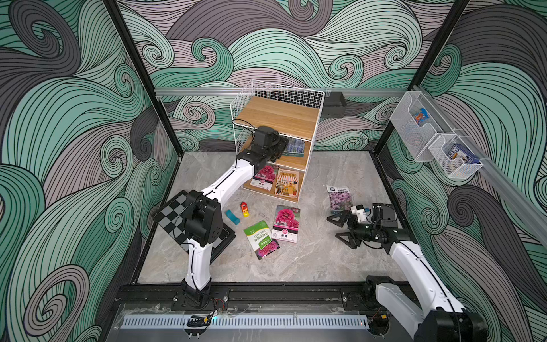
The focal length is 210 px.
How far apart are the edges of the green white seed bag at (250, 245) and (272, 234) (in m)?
0.105
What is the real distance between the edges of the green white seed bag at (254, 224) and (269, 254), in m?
0.145
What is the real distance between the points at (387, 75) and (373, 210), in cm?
64.4
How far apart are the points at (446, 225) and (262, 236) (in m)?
0.720
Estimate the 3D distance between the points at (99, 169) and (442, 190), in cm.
125.4
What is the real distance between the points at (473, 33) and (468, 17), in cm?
6.5
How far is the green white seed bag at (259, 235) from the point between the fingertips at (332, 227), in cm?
31.1
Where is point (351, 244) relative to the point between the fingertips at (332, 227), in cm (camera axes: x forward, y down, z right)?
-5.8, 4.5, 5.1
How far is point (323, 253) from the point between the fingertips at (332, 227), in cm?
14.0
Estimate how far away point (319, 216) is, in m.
0.970
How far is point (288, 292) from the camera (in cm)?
77.2
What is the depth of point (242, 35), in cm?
81.5
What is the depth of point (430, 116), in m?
0.825
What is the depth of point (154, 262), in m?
0.838
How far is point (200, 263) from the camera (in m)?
0.586
